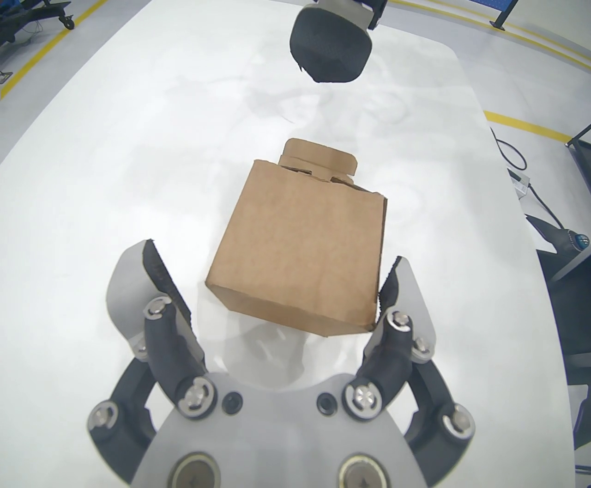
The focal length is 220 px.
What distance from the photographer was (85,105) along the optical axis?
24.4 centimetres

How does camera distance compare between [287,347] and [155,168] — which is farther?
[155,168]

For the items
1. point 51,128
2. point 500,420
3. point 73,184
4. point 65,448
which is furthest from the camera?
point 51,128

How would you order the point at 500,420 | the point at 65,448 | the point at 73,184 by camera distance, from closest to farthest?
the point at 65,448 < the point at 500,420 < the point at 73,184

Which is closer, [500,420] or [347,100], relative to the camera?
[500,420]

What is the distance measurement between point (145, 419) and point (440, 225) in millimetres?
275

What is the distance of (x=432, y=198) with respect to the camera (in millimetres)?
239

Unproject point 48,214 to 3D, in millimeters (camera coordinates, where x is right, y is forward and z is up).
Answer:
(-212, 186, 30)

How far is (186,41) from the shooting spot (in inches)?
12.26

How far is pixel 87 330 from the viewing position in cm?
15.2

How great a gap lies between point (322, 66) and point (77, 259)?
0.808ft

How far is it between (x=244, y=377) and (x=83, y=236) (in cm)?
17.8

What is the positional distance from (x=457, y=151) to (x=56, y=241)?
451 millimetres

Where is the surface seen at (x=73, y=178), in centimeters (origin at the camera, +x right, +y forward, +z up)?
(-20.3, 20.3, 6.7)

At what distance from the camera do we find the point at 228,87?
276 mm

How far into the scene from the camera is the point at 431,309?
0.187 meters

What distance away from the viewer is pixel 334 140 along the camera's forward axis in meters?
0.257

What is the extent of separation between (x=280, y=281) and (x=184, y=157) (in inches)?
7.63

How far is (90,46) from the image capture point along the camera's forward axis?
4.351 feet

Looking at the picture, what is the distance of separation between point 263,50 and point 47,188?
334 mm

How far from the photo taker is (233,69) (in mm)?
293

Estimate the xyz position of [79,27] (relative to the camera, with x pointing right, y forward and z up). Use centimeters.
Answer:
(-154.9, 143.7, 167.9)
